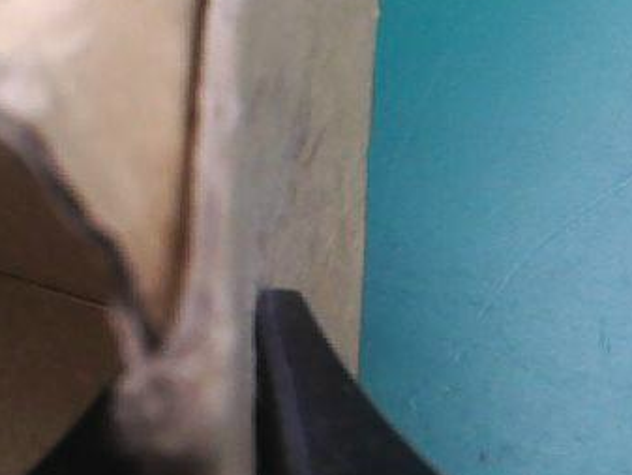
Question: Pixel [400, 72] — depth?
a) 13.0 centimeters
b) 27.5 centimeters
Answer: b) 27.5 centimeters

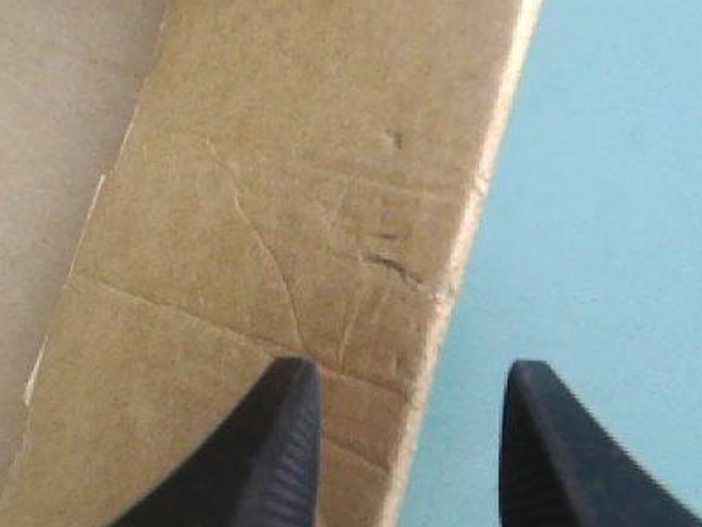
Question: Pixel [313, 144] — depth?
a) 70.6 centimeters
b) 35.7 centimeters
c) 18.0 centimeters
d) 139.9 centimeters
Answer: c) 18.0 centimeters

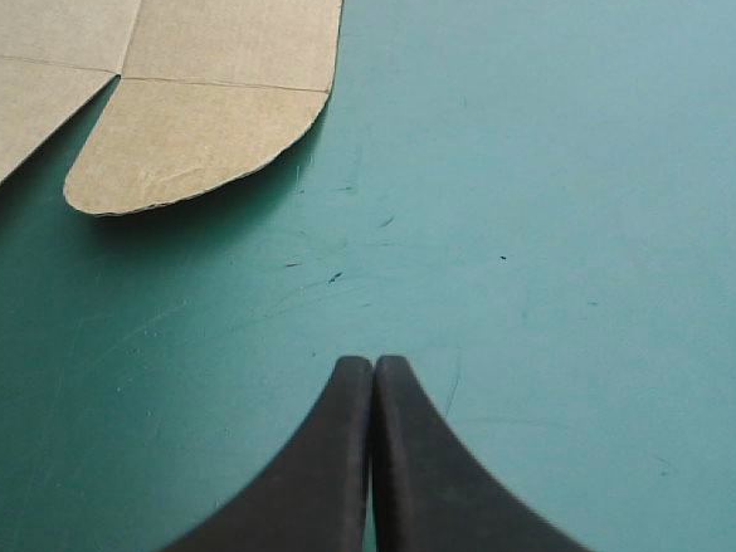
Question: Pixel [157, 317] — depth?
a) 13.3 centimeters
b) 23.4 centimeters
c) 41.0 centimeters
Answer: b) 23.4 centimeters

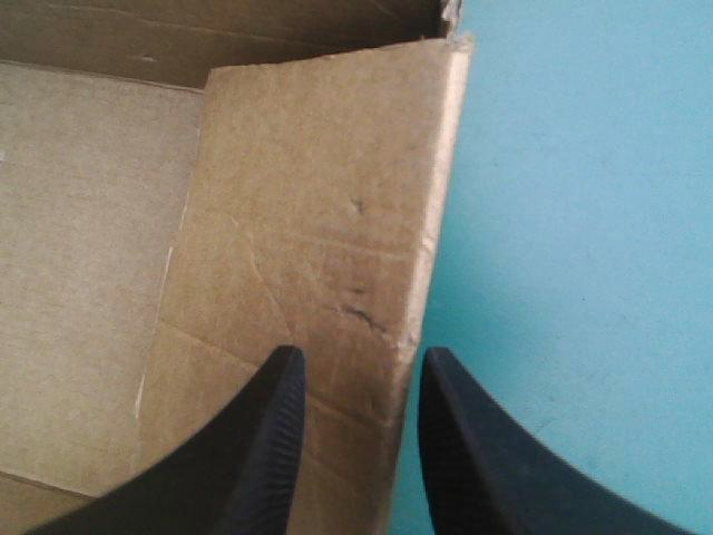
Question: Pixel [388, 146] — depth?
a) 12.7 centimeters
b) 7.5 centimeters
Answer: a) 12.7 centimeters

